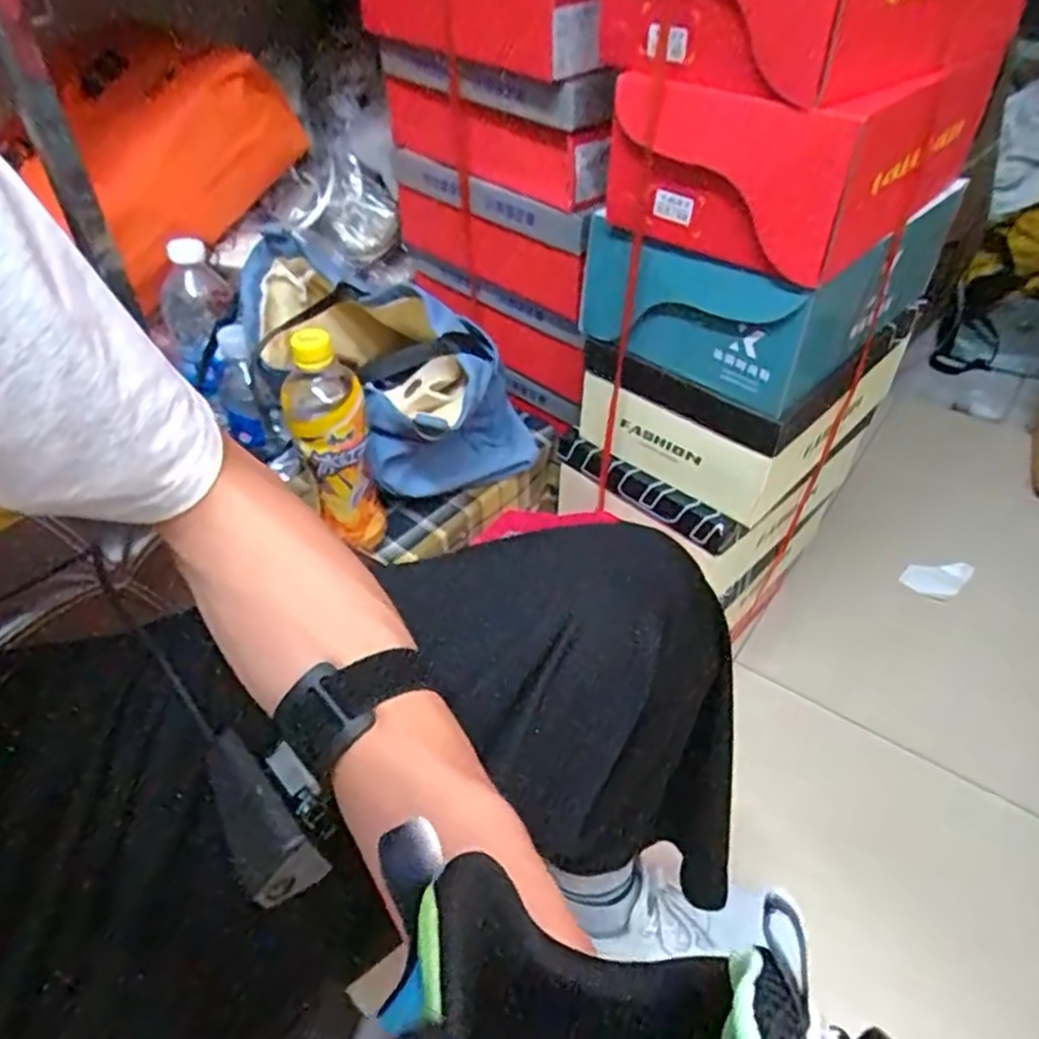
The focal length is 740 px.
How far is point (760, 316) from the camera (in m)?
0.64
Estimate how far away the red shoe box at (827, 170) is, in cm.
59.8
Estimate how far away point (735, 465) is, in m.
0.70
